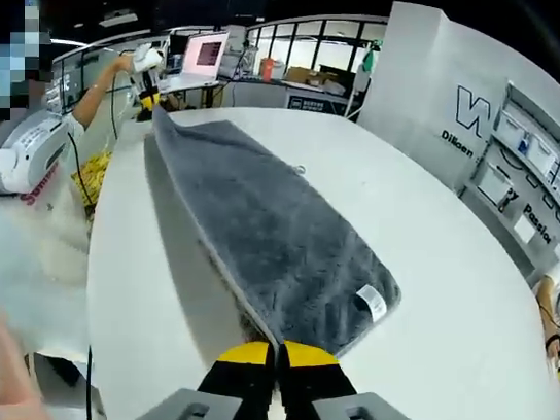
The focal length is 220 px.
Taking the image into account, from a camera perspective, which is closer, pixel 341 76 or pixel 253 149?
pixel 253 149

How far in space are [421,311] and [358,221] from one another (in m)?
0.205

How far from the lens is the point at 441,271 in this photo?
337mm

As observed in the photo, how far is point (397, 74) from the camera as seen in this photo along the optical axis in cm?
201.2

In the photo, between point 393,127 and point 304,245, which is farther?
point 393,127

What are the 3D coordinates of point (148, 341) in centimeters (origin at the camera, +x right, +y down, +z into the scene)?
(-14.2, 13.5, 16.8)

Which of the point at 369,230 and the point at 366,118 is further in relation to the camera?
the point at 366,118

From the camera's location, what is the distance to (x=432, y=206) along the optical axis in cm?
55.5

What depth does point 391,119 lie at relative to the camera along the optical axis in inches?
89.18

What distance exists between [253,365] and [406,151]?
2707 mm

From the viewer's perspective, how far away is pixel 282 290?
0.247 meters

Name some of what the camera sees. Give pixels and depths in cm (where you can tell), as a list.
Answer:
- small white tag (370, 302): 25.2 cm
- towel (266, 231): 31.2 cm
- tabletop (441, 282): 31.3 cm
- screen (204, 54)

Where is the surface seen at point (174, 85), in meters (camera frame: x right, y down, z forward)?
(-0.415, -0.517, 0.697)

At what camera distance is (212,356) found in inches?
6.89

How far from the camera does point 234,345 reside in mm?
190

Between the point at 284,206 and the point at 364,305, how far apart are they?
206mm

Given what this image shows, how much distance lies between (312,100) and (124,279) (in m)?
2.621

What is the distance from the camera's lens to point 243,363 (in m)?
0.074
